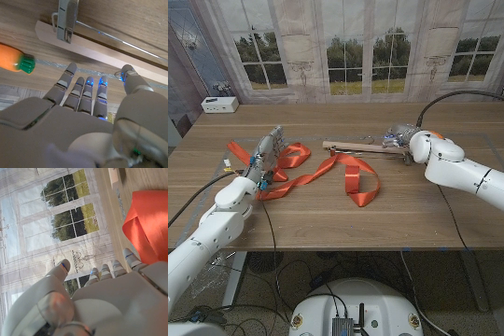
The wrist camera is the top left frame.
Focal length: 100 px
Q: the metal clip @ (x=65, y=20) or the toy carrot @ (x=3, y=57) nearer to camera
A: metal clip
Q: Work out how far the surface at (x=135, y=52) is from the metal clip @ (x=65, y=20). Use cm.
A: 12.1
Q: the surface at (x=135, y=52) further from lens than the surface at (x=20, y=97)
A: No.
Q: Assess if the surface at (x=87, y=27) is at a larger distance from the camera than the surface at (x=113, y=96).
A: No.
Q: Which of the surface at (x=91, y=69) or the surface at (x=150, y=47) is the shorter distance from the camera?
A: surface at (x=150, y=47)
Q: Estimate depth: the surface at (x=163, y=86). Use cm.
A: 26.2
